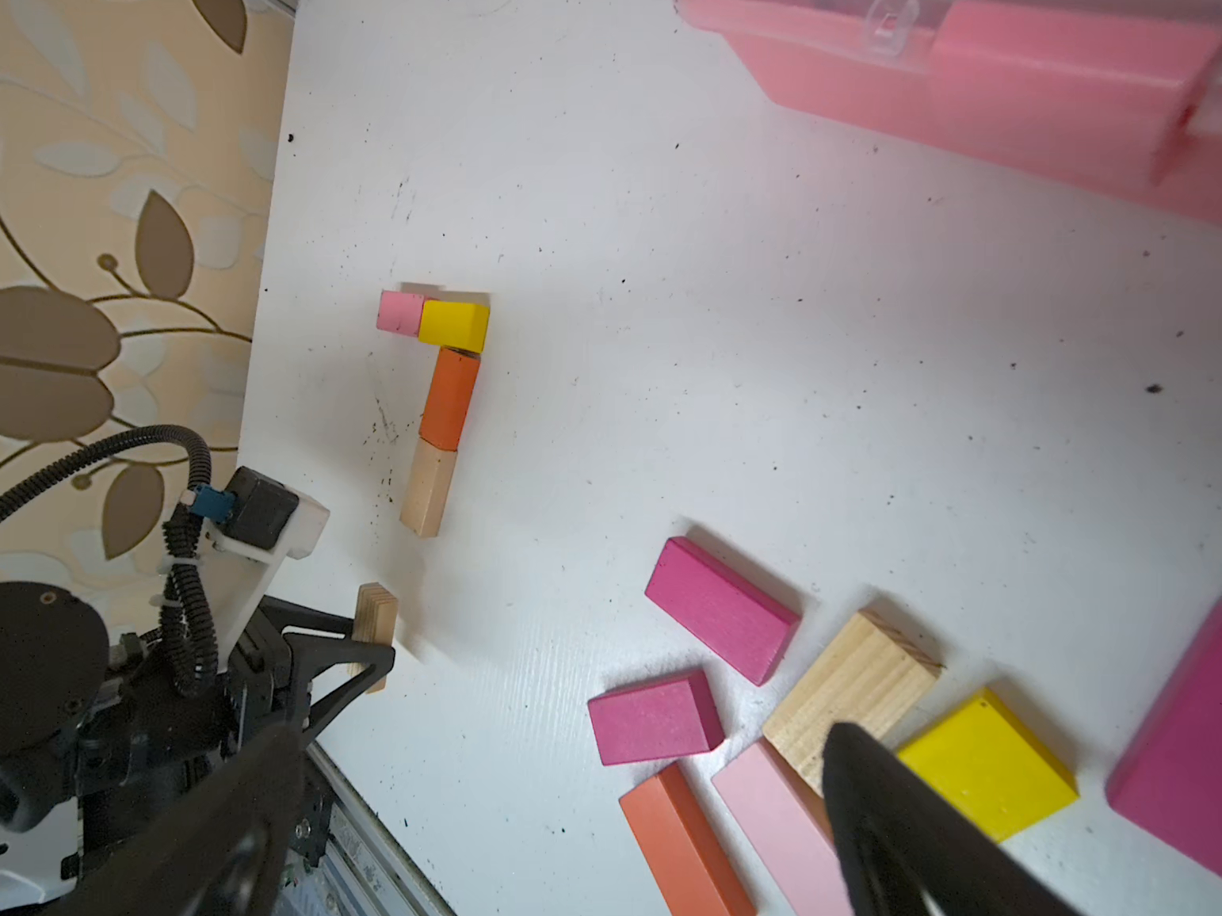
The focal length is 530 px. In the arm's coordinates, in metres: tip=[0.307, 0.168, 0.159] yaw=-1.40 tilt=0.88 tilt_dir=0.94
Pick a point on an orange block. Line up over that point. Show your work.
Orange block: at (453, 385)
Spot straight below the gripper: (798, 638)
Error right in the image ≈ -0.203 m
Error up in the image ≈ 0.124 m
Image right, in the arm's axes = (cos(yaw), sin(yaw)) = (cos(-1.40), sin(-1.40)) = (0.170, -0.985)
Image up, in the arm's axes = (-sin(yaw), cos(yaw)) = (0.985, 0.170)
Move = error right × image right + error up × image up = -0.203 × (0.170, -0.985) + 0.124 × (0.985, 0.170) = (0.088, 0.221) m
New position = tip + move = (0.307, 0.168) + (0.088, 0.221) = (0.395, 0.389) m
Length of the move = √(0.088² + 0.221²) = 0.238 m
Lined up already (within 0.02 m)? 0.238 ≥ 0.02, so no
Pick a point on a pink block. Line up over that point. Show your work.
Pink block: at (398, 310)
Spot straight below the gripper: (798, 638)
Error right in the image ≈ -0.270 m
Error up in the image ≈ 0.190 m
Image right, in the arm's axes = (cos(yaw), sin(yaw)) = (cos(-1.40), sin(-1.40)) = (0.170, -0.985)
Image up, in the arm's axes = (-sin(yaw), cos(yaw)) = (0.985, 0.170)
Move = error right × image right + error up × image up = -0.270 × (0.170, -0.985) + 0.190 × (0.985, 0.170) = (0.141, 0.298) m
New position = tip + move = (0.307, 0.168) + (0.141, 0.298) = (0.448, 0.466) m
Length of the move = √(0.141² + 0.298²) = 0.330 m
Lined up already (within 0.02 m)? 0.330 ≥ 0.02, so no
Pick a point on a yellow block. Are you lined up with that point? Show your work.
Yellow block: at (456, 323)
Spot straight below the gripper: (798, 638)
Error right in the image ≈ -0.200 m
Error up in the image ≈ 0.162 m
Image right, in the arm's axes = (cos(yaw), sin(yaw)) = (cos(-1.40), sin(-1.40)) = (0.170, -0.985)
Image up, in the arm's axes = (-sin(yaw), cos(yaw)) = (0.985, 0.170)
Move = error right × image right + error up × image up = -0.200 × (0.170, -0.985) + 0.162 × (0.985, 0.170) = (0.126, 0.225) m
New position = tip + move = (0.307, 0.168) + (0.126, 0.225) = (0.433, 0.393) m
Length of the move = √(0.126² + 0.225²) = 0.258 m
Lined up (within 0.02 m)? 0.258 ≥ 0.02, so no
